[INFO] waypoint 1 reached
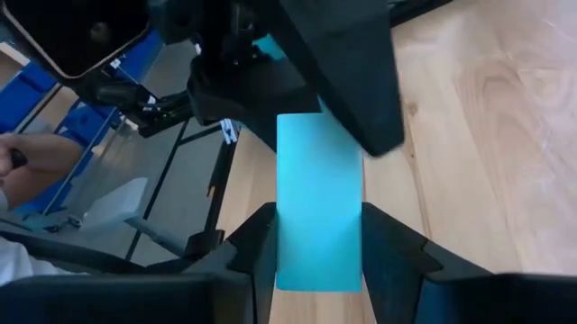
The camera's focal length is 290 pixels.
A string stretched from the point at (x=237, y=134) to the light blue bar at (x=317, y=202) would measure 35.6cm.
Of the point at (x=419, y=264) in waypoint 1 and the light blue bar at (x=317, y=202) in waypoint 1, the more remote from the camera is the light blue bar at (x=317, y=202) in waypoint 1.
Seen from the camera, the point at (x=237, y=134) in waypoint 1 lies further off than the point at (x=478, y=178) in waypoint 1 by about 21.9cm.
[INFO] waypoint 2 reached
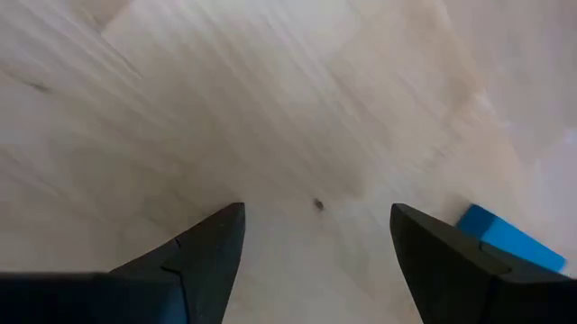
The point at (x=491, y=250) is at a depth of 6.8cm.
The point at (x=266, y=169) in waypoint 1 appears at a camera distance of 35.6cm.
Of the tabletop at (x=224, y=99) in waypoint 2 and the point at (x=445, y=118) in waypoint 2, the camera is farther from the point at (x=445, y=118) in waypoint 2.
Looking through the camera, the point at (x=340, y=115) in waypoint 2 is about 10.8cm away.
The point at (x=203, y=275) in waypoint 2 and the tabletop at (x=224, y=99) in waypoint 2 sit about 5.5cm from each other.
